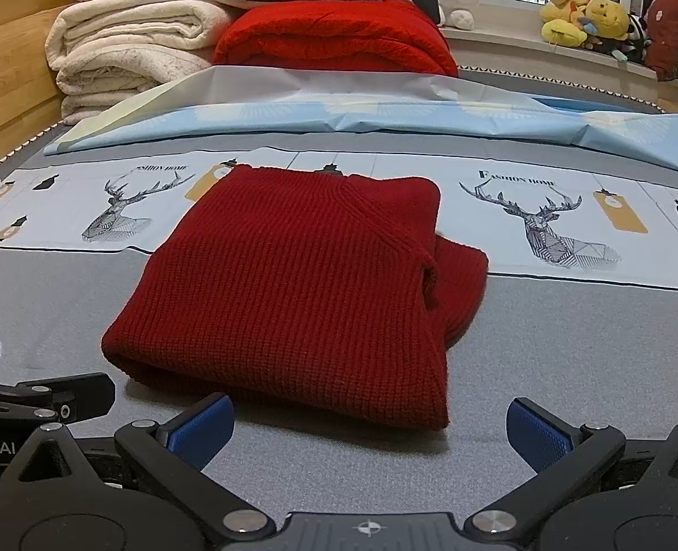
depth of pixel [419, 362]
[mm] about 270 millimeters
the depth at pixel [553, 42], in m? about 1.154 meters
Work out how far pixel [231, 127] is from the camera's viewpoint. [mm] about 822 millimeters
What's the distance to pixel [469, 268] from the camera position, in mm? about 417 millimeters
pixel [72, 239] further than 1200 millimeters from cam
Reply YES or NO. NO
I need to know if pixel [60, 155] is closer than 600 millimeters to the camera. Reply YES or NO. NO
